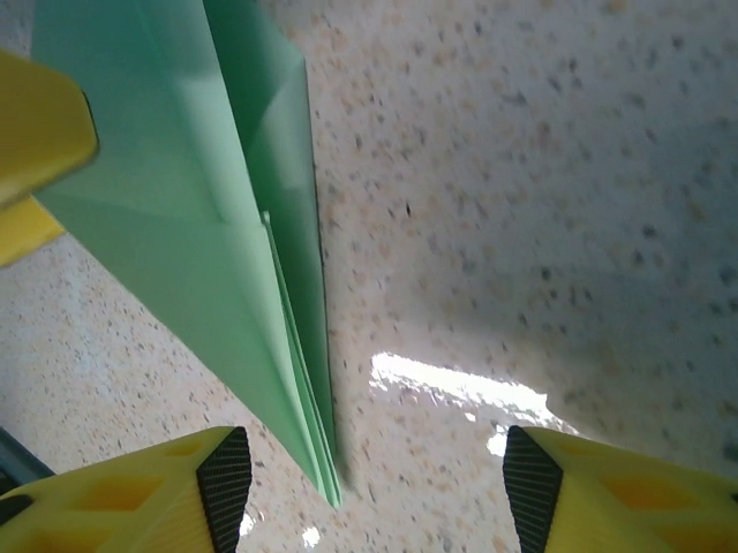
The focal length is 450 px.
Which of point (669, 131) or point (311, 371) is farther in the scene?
point (311, 371)

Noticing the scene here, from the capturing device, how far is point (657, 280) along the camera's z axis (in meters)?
0.086

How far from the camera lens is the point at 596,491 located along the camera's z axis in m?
0.063

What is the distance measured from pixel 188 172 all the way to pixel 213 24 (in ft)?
0.154

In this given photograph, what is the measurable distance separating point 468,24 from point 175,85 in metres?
0.104

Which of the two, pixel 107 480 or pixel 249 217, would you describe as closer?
pixel 107 480

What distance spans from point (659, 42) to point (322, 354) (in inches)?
4.42

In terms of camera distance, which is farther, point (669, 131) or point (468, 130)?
point (468, 130)

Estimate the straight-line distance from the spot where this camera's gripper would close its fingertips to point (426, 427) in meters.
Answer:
0.035

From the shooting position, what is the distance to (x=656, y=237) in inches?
3.35

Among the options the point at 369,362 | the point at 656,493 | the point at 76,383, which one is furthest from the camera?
the point at 76,383

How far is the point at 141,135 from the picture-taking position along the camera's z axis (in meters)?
0.147

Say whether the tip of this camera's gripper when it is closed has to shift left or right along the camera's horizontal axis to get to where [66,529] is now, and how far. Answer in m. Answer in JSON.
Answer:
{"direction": "left", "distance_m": 0.040}

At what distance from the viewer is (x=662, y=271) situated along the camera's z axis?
0.086 meters

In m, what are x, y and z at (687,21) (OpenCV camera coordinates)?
(0.054, -0.045, 0.077)

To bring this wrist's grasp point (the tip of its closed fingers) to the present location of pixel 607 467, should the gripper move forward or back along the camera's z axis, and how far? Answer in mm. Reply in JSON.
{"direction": "back", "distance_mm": 23}

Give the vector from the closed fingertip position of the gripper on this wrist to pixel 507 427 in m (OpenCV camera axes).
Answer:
(0.032, 0.002, 0.018)

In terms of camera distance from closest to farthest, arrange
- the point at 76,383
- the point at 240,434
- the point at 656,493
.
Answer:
the point at 656,493, the point at 240,434, the point at 76,383

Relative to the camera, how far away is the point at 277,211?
0.140m

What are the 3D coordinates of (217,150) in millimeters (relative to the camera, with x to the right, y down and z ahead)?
(-51, -44, 149)

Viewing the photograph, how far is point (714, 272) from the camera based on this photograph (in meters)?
0.081

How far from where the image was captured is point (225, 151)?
14.8 centimetres

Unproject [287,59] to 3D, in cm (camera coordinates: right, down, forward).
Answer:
(-2.4, -6.4, 12.9)

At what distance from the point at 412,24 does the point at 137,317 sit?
0.177 meters

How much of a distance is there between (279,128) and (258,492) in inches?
5.46

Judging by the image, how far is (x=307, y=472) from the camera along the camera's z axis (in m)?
0.145

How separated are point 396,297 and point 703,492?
3.02 inches
